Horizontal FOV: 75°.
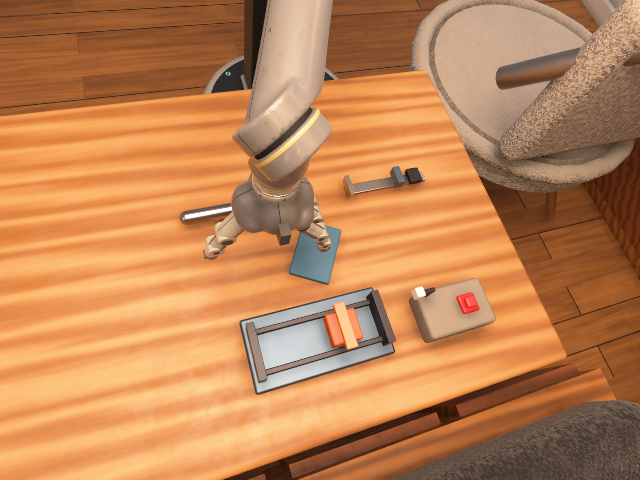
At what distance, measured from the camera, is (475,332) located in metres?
0.816

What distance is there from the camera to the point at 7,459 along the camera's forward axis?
0.613 metres

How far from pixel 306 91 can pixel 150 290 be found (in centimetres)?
49.4

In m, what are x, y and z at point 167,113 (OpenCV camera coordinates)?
(-0.327, -0.271, 0.899)

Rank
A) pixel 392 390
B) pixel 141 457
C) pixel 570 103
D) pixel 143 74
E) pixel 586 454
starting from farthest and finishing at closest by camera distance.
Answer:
1. pixel 143 74
2. pixel 570 103
3. pixel 586 454
4. pixel 392 390
5. pixel 141 457

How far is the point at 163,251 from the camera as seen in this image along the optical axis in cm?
77.6

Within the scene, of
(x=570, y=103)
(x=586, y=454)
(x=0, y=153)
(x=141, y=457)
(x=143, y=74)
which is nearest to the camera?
(x=141, y=457)

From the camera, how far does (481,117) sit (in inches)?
52.76

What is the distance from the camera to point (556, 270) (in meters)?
1.836

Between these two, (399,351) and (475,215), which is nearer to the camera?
(399,351)

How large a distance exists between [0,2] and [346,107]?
1939 millimetres

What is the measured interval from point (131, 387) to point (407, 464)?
68.0 cm

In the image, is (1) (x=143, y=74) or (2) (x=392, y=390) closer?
(2) (x=392, y=390)

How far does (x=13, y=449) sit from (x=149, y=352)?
222 millimetres

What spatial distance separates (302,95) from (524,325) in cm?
67.9

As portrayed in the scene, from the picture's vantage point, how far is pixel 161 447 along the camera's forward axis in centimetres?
65.2

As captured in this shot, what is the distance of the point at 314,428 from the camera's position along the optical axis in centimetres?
69.9

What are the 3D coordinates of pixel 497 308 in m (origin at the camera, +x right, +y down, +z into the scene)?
(0.357, 0.138, 0.844)

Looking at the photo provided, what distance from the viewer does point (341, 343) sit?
0.712 m

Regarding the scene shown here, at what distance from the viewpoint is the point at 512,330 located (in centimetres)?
83.1

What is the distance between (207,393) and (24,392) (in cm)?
27.6

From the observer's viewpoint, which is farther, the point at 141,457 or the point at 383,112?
the point at 383,112

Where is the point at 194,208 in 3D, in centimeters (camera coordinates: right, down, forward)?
(-24.6, -6.2, 82.1)
